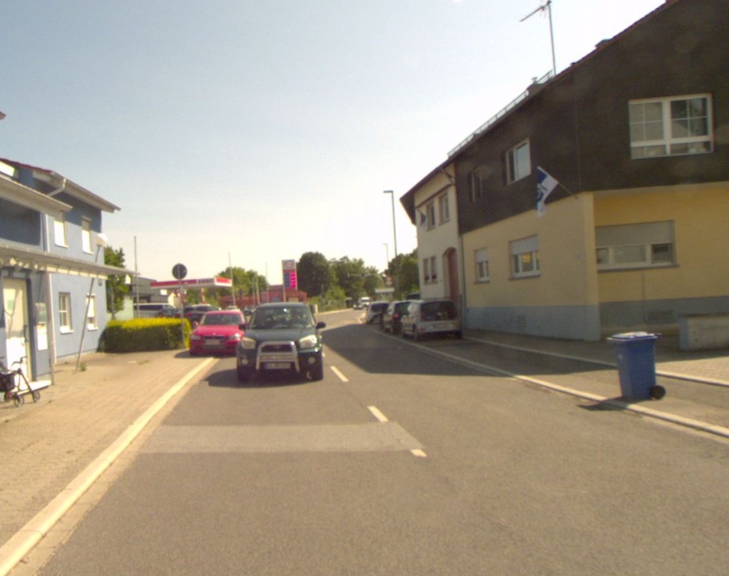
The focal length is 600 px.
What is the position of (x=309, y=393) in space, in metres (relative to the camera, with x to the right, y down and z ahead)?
(-1.16, 2.02, 11.39)

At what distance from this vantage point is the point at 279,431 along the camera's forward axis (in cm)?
807

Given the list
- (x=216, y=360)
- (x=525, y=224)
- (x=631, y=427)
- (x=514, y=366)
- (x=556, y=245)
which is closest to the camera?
(x=631, y=427)

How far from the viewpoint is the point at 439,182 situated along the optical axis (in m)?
30.9

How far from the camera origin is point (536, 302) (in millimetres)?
21287

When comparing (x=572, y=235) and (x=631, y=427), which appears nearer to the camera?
(x=631, y=427)

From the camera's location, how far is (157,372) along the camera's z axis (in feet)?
47.7

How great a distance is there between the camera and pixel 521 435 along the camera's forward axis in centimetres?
791

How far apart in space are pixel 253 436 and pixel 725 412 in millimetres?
6176

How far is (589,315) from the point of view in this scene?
18.3 metres

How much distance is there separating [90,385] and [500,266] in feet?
53.0

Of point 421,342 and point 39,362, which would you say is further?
point 421,342

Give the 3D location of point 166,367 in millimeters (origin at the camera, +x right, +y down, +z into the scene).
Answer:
(-5575, 2217, 15760)

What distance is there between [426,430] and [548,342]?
12591 mm

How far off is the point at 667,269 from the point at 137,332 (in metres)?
17.1

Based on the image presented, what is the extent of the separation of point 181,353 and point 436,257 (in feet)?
52.4

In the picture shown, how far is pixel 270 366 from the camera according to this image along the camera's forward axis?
11.8 meters

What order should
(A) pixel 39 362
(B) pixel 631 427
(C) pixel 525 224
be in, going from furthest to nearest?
(C) pixel 525 224, (A) pixel 39 362, (B) pixel 631 427

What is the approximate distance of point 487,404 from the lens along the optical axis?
33.2ft

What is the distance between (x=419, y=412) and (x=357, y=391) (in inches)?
94.2

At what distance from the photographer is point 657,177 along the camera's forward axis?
60.8ft

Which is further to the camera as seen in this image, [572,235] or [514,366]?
[572,235]

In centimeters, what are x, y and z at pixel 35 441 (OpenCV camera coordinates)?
(-430, 201, 695)
